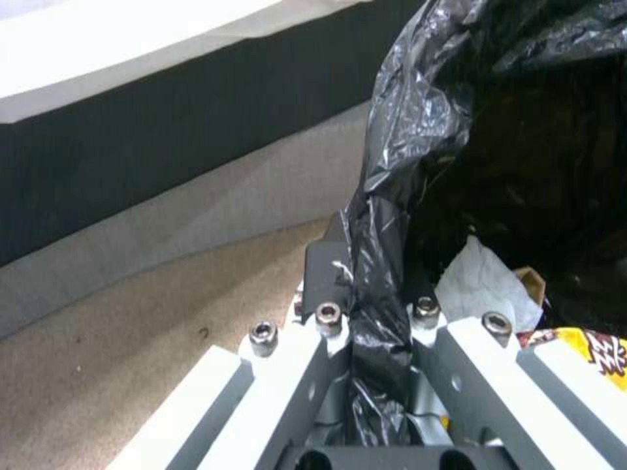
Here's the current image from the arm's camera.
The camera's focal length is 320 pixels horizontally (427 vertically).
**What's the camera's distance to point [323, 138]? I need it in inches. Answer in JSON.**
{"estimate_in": 19.5}

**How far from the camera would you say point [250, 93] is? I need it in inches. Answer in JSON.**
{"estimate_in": 15.4}

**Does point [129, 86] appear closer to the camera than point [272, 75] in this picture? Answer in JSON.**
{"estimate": true}

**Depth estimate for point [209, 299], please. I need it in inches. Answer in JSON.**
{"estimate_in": 20.6}

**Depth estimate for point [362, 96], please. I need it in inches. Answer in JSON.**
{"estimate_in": 19.5}

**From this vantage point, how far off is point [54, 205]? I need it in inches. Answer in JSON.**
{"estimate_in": 13.1}

